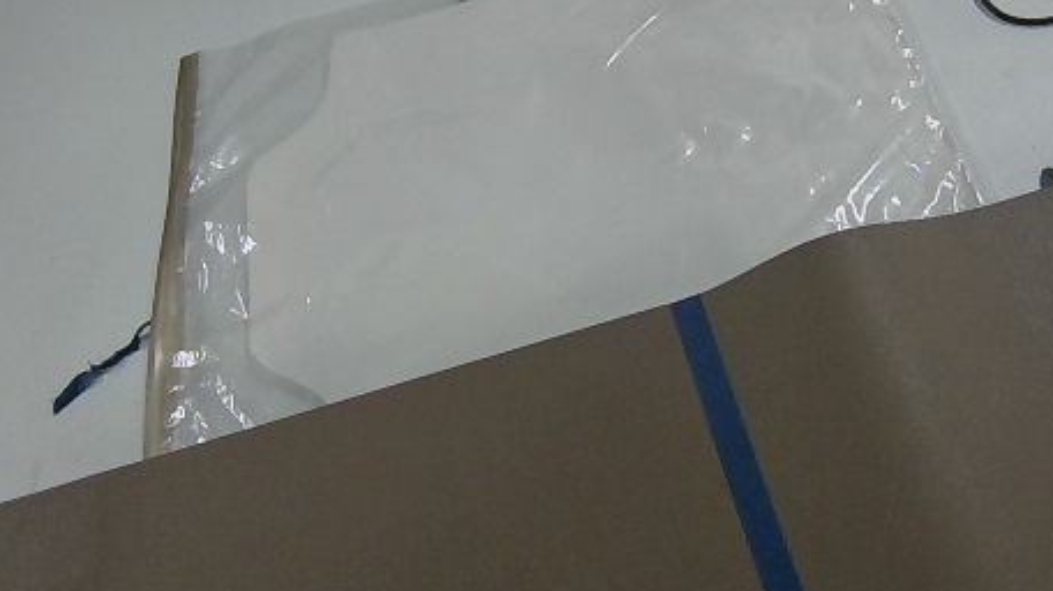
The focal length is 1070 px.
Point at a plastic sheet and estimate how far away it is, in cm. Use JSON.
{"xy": [430, 181], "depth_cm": 51.5}
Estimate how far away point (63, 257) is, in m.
0.52
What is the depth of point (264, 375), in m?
0.47
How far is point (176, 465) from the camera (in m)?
0.34
